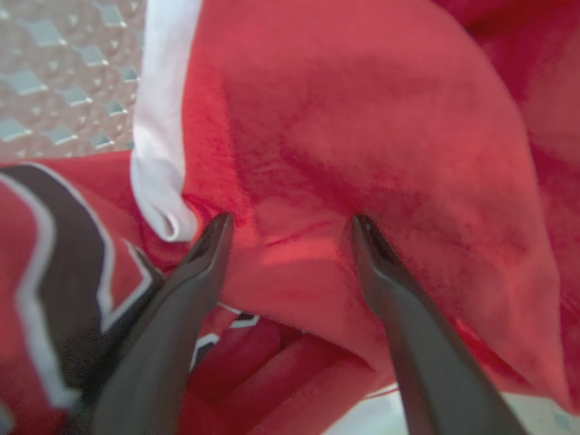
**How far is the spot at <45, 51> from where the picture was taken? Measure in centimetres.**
7.2 centimetres

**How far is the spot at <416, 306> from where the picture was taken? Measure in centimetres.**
7.3 centimetres

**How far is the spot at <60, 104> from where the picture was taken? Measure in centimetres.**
8.3 centimetres

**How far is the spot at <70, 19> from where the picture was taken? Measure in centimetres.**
7.3 centimetres

